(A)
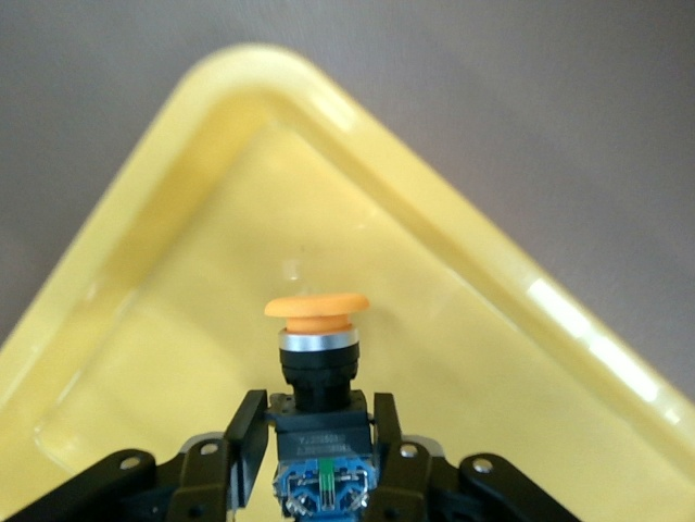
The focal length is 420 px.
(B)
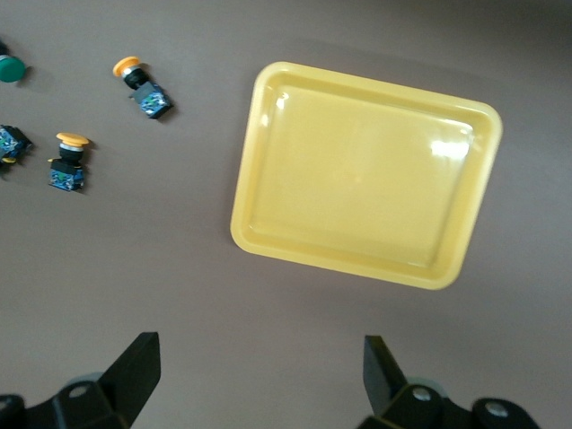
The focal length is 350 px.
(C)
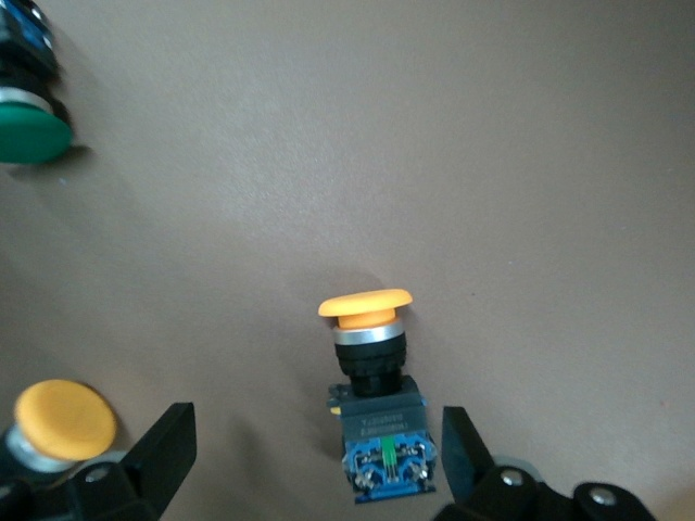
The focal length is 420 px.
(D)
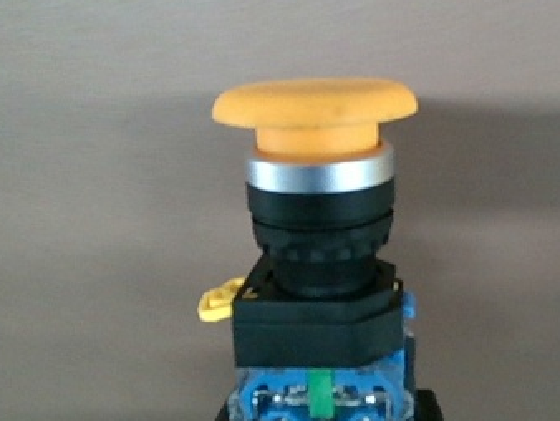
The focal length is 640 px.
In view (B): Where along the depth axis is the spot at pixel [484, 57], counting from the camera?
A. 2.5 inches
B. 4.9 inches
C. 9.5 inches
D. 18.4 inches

D. 18.4 inches

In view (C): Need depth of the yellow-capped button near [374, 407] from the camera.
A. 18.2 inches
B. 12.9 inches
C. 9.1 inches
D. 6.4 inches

D. 6.4 inches

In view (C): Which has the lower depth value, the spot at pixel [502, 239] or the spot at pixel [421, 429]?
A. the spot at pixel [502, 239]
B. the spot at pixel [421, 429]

B. the spot at pixel [421, 429]

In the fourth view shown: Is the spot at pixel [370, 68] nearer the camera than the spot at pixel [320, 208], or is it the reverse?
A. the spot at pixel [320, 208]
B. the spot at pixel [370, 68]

A. the spot at pixel [320, 208]

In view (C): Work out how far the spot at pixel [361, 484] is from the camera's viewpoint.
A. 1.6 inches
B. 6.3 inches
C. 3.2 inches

B. 6.3 inches

